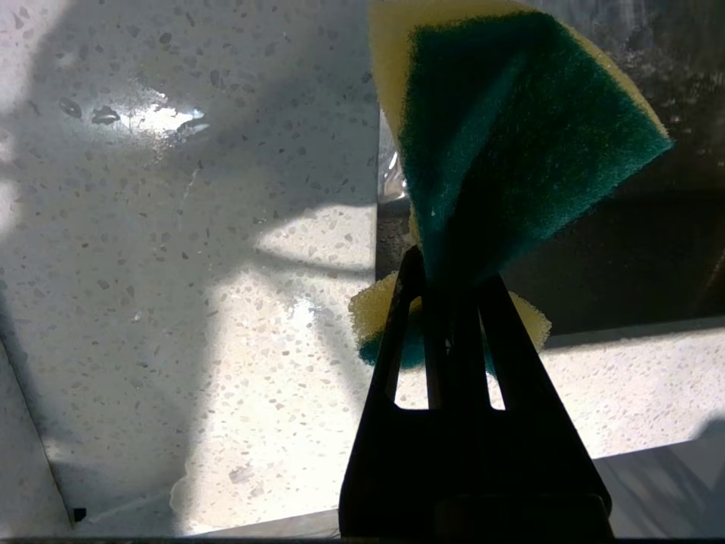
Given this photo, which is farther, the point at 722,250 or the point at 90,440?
the point at 722,250

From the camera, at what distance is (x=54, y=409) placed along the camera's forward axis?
227mm

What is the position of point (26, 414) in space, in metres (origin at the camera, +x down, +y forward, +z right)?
(0.061, 0.221, -0.144)

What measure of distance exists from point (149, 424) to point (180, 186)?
11.8cm

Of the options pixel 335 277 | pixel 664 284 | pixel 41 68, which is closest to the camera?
pixel 41 68

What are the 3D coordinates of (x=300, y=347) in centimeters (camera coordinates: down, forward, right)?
(3.6, 23.6, -2.9)

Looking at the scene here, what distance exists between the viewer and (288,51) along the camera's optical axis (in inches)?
7.10

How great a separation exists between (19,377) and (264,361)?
0.100m

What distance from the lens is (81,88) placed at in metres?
0.175

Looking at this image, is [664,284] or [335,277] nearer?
[335,277]

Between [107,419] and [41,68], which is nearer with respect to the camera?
[41,68]

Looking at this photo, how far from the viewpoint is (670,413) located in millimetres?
310

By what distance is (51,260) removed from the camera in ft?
0.650

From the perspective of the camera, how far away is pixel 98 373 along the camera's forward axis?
22.2 cm

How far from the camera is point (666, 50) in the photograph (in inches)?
16.38

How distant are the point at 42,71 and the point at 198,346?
118 millimetres

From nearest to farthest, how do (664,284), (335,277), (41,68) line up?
(41,68)
(335,277)
(664,284)

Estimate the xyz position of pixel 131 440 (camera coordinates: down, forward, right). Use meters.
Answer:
(0.080, 0.241, -0.109)

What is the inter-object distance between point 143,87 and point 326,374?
0.146 meters

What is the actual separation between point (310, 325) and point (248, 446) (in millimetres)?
77

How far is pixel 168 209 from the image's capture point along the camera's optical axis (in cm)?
19.7

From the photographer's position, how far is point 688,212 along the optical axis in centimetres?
45.3

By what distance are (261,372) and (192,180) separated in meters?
0.095
